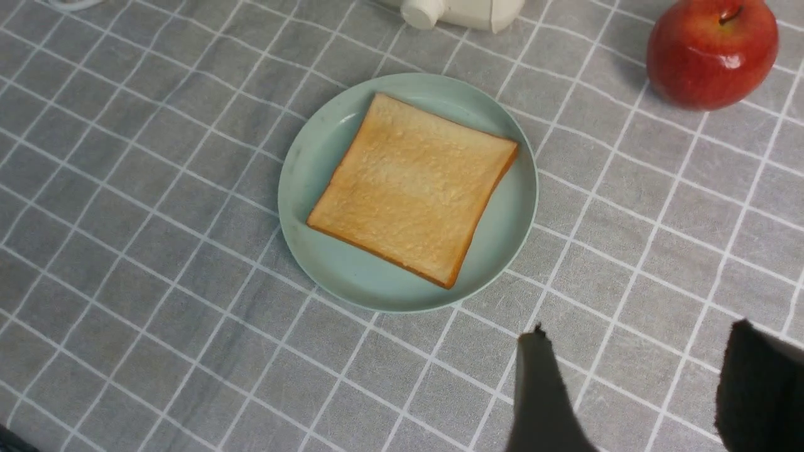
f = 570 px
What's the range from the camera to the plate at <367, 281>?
0.404 metres.
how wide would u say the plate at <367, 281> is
0.188 metres
